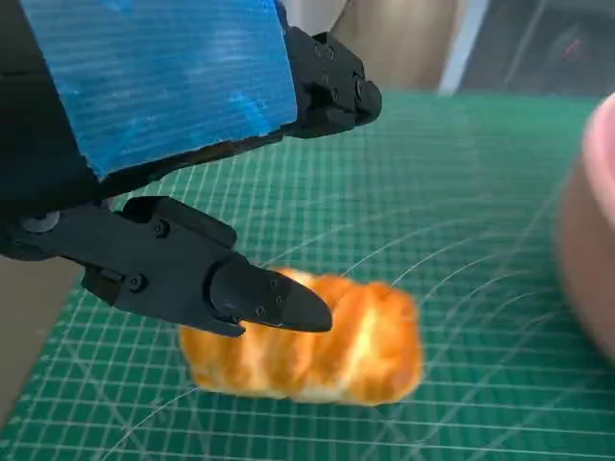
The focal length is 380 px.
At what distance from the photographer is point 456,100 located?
0.34 meters

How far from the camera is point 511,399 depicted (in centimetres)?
18.5

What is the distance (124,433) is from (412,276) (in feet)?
0.57

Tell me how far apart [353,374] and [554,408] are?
4.20 inches

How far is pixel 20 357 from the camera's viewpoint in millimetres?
197

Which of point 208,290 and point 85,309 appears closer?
point 208,290

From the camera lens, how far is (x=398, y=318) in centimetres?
17.6

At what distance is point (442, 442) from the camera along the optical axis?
173mm

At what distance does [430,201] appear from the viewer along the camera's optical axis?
264 millimetres

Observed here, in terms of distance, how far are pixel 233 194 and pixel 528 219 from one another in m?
0.20

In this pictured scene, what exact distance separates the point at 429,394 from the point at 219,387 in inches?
4.02

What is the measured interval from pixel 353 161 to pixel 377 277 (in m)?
0.10

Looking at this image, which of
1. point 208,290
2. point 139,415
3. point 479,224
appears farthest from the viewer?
point 479,224

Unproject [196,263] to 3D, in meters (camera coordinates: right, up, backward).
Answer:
(-0.026, -0.007, -0.088)

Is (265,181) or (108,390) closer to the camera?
(108,390)

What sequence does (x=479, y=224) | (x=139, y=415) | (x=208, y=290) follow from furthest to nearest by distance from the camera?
1. (x=479, y=224)
2. (x=139, y=415)
3. (x=208, y=290)

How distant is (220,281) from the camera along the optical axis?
0.09 m

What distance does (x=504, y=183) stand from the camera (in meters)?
0.28

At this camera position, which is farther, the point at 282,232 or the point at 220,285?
the point at 282,232

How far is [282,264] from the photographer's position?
231mm

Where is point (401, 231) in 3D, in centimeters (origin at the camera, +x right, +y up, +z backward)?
(6.2, 0.1, -24.8)

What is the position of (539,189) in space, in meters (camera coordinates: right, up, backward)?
(0.170, 0.032, -0.273)

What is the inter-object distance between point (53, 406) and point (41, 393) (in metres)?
0.01
